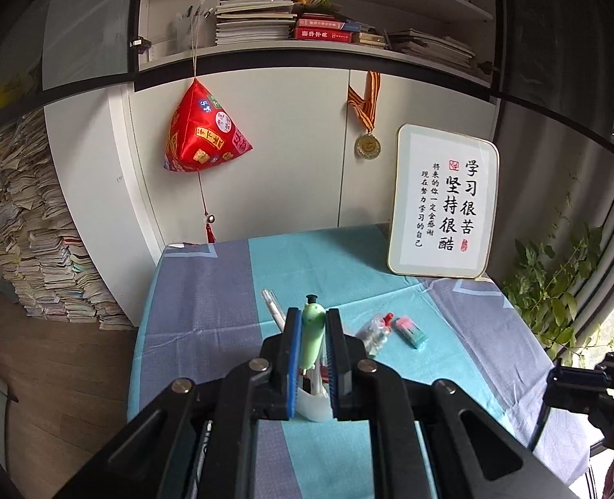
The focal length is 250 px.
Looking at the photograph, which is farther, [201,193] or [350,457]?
[201,193]

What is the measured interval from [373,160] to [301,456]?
0.650 metres

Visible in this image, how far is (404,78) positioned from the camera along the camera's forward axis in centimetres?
49.6

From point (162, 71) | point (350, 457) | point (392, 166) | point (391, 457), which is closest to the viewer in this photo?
point (391, 457)

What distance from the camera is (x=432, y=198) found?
13.90 inches

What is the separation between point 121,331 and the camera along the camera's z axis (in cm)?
82.3

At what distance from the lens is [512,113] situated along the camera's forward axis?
0.544 meters

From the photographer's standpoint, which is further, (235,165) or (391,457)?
(235,165)

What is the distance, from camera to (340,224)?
0.739m

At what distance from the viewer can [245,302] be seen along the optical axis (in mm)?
343

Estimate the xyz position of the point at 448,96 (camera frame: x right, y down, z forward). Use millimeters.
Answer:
(389, -431, 529)

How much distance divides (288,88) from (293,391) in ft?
1.885

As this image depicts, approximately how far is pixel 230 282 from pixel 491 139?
35.03 inches

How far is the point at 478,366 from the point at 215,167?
25.44 inches

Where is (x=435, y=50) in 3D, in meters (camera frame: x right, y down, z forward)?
(0.397, -0.632, 0.536)

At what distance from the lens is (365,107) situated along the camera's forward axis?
52.8 cm

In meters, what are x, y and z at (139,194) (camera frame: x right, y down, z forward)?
(-0.435, -0.143, 0.542)

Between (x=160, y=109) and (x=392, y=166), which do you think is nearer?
(x=160, y=109)

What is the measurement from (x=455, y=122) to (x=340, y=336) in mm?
763

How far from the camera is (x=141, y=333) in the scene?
0.932 feet

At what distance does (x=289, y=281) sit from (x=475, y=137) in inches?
28.96

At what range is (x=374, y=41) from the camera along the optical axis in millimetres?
486

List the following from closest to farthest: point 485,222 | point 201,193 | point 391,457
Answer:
point 391,457 → point 485,222 → point 201,193
